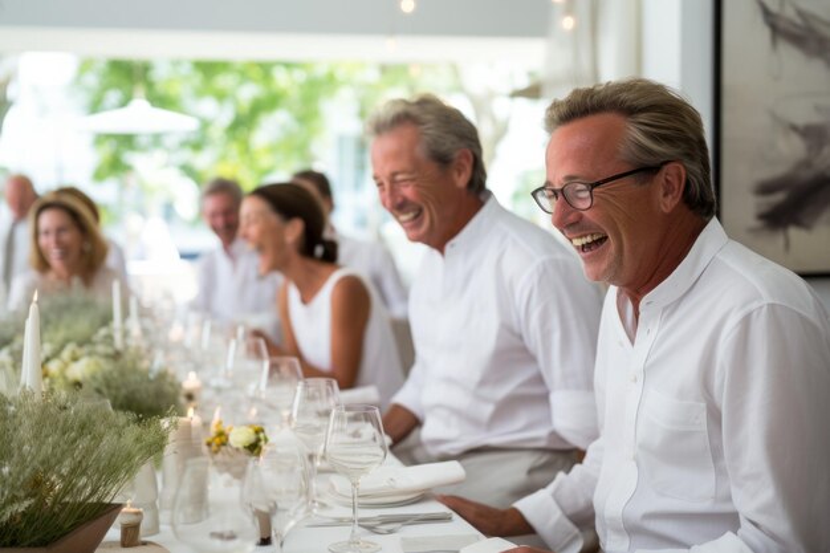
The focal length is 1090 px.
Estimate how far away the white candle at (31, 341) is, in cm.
174.3
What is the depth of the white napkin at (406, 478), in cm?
209.8
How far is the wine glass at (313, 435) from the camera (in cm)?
215.8
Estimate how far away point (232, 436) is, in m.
2.037
